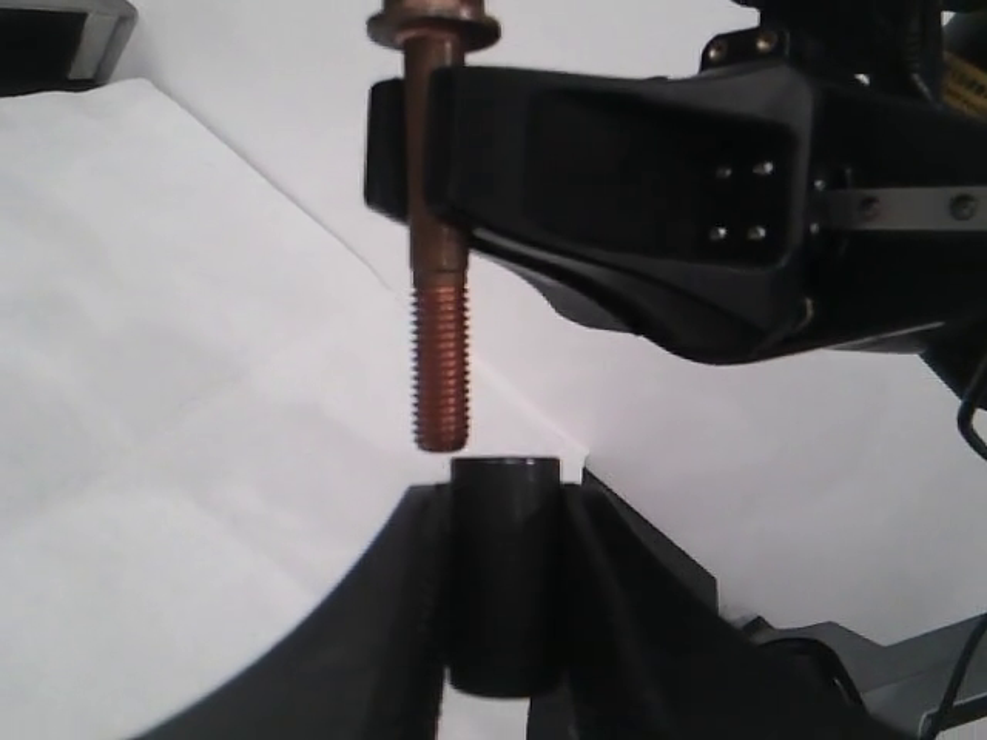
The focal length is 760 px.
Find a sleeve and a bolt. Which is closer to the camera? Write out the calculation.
Sleeve: at (503, 540), depth ≈ 10.5 cm
Bolt: at (435, 307), depth ≈ 12.9 cm
Comparison: 10.5 < 12.9
Answer: sleeve
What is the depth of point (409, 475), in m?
0.61
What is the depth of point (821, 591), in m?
0.77
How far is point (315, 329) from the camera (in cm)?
66.9
